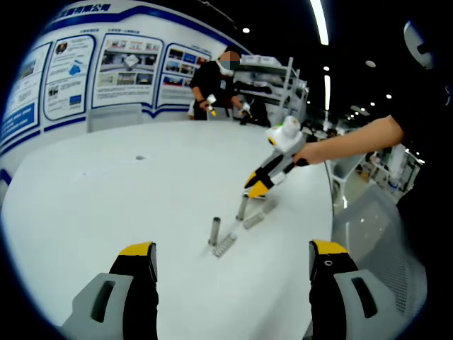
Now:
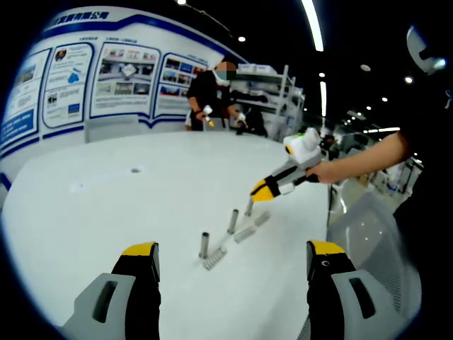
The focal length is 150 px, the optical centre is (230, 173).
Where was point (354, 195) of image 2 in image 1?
[356, 191]
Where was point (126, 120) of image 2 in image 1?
[128, 109]
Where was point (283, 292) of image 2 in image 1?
[293, 280]
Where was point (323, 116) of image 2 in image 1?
[326, 110]
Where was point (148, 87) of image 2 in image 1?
[151, 77]
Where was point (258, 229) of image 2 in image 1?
[266, 216]
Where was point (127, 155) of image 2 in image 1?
[131, 143]
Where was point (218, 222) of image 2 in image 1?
[226, 209]
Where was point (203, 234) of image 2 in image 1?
[214, 219]
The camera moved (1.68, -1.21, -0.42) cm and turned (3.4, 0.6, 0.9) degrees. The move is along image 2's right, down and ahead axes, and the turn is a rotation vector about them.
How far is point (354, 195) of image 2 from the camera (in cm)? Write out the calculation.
Same point in image 1: (356, 191)
Lens distortion: too large to triangulate
Depth by eye: about 222.4 cm
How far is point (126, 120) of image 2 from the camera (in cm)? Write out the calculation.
Same point in image 1: (128, 109)
Lens distortion: too large to triangulate
Depth by eye: about 81.9 cm
